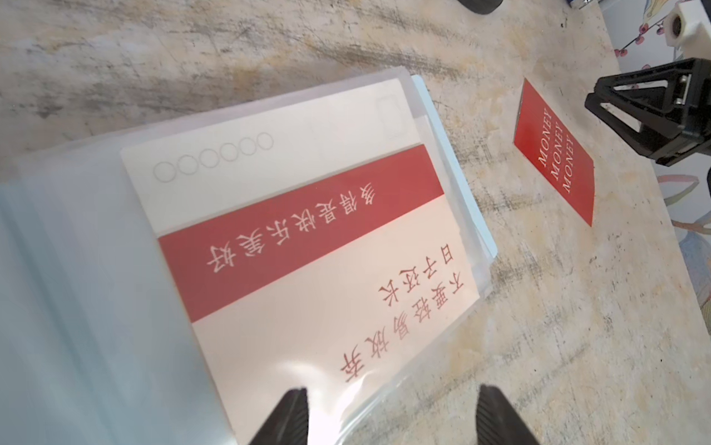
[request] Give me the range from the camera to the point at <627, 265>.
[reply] 41.4 cm
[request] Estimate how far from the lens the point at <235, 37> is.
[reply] 20.5 cm
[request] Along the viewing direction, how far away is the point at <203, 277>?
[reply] 14.3 cm
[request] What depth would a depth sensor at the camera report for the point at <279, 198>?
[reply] 16.3 cm
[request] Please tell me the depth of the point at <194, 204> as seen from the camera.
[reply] 14.6 cm
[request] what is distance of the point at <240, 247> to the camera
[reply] 15.1 cm
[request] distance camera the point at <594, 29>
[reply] 53.5 cm
